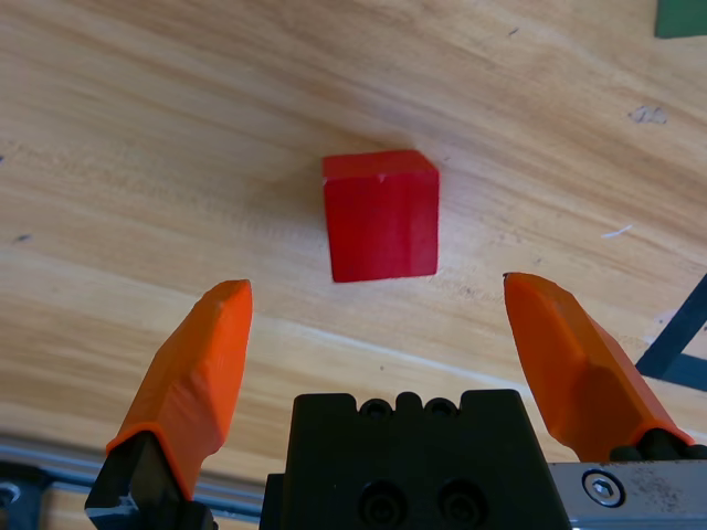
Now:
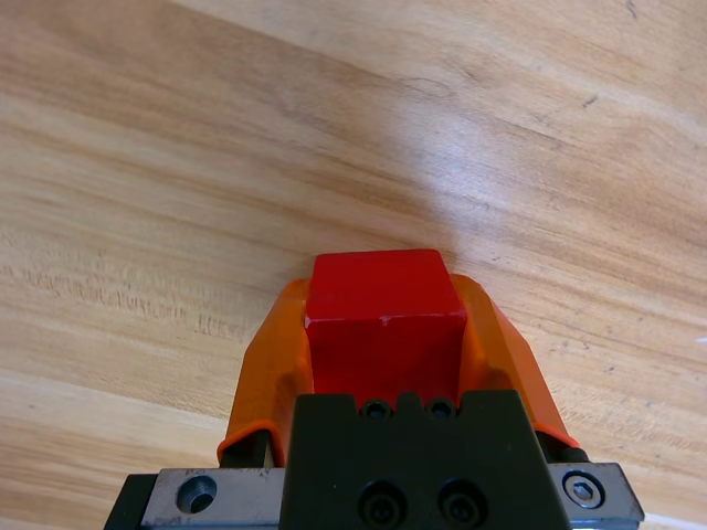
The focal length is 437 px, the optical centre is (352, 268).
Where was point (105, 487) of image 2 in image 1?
[113, 373]
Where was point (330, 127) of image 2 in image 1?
[320, 43]
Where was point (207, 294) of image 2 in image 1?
[215, 184]
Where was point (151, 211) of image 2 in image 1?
[175, 108]
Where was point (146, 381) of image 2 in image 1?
[157, 266]
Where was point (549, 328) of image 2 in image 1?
[489, 222]
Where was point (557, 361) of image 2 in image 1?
[496, 252]
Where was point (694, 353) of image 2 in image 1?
[600, 248]
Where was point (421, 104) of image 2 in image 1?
[389, 28]
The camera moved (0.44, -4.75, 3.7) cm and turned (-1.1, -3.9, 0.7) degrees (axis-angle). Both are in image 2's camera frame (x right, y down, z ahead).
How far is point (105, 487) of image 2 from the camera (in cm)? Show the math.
In image 1: (113, 373)
Lens distortion: small
Without the rotation = (113, 373) rotated by (1.1, 3.9, -0.7) degrees = (152, 363)
Disparity in y = 363 - 487 = -124 px
Pixels from centre = 363 - 268 = 95 px
Depth = (focal length * move down - pixels from centre * move ahead) / disparity = (437 * (-4.75) - 95 * 3.7) / (-124) = (-2075.75 - 351.5) / (-124) = -2427.25 / (-124) = 19.6 cm
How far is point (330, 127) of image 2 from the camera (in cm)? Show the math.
In image 1: (320, 43)
Lens distortion: small
Without the rotation = (320, 43) rotated by (1.1, 3.9, -0.7) degrees = (347, 33)
Disparity in y = 33 - 127 = -94 px
Pixels from centre = 33 - 268 = -235 px
Depth = (focal length * move down - pixels from centre * move ahead) / disparity = (437 * (-4.75) - (-235) * 3.7) / (-94) = (-2075.75 - (-869.5)) / (-94) = -1206.25 / (-94) = 12.8 cm
